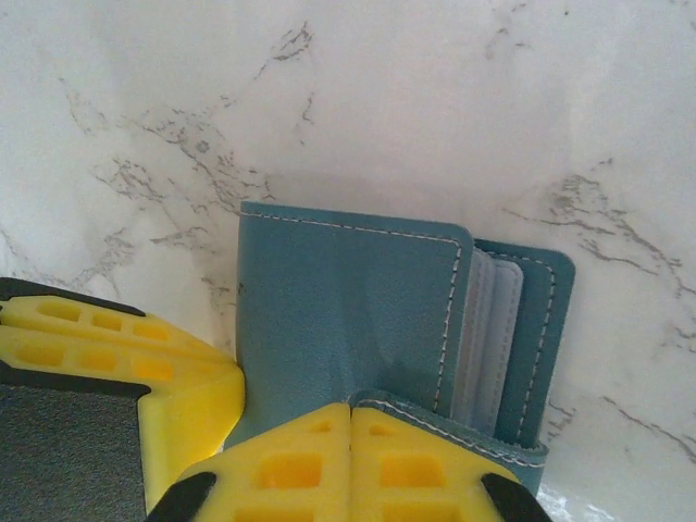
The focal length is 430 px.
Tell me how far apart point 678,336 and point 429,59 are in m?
0.081

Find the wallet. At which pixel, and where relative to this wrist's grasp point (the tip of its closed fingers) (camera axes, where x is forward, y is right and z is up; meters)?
(338,315), offset (0.015, -0.003, 0.023)

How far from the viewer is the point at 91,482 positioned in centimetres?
8.8

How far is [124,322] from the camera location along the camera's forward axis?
0.122m

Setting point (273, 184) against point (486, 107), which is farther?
point (273, 184)

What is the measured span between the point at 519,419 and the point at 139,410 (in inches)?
3.26

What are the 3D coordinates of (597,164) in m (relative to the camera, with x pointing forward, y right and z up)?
(0.089, 0.052, 0.021)

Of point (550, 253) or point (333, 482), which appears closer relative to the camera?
point (333, 482)

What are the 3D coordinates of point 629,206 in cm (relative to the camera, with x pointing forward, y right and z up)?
(8.6, 5.7, 1.2)

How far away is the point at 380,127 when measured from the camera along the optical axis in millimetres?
111

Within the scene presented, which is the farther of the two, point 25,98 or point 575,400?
point 25,98

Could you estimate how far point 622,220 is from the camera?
87 mm

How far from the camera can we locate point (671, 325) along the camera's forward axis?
0.278 ft

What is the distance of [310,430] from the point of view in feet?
0.258

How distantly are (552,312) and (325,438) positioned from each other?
2.17 inches

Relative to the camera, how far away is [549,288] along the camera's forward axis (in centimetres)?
9.2

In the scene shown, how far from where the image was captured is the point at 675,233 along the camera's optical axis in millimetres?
83

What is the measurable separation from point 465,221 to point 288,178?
2.09 inches
